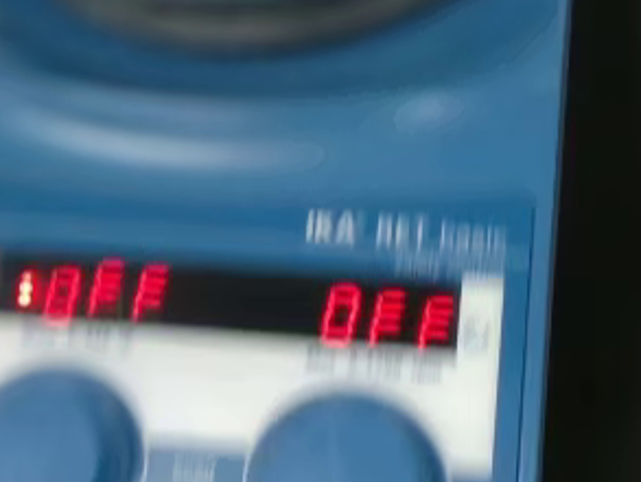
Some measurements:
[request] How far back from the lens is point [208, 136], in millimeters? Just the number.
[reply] 303
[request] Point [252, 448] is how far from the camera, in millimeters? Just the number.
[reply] 264
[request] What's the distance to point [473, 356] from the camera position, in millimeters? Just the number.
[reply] 269
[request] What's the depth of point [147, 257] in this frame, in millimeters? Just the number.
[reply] 288
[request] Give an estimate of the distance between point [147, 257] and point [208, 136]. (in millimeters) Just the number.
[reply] 33
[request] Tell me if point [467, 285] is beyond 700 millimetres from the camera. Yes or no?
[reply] No
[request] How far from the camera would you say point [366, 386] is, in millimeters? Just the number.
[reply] 267
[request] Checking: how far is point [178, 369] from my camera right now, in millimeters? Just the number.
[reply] 275
